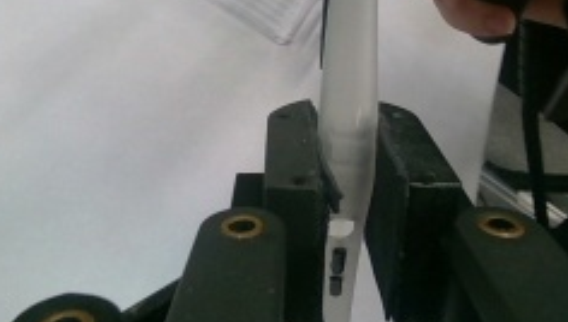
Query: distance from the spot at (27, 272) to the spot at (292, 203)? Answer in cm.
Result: 17.2
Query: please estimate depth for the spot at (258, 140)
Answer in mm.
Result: 296
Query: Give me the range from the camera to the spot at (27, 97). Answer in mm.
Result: 249
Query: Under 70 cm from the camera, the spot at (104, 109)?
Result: yes
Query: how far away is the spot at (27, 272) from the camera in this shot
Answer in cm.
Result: 20.9
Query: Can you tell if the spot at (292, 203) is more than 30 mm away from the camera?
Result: yes
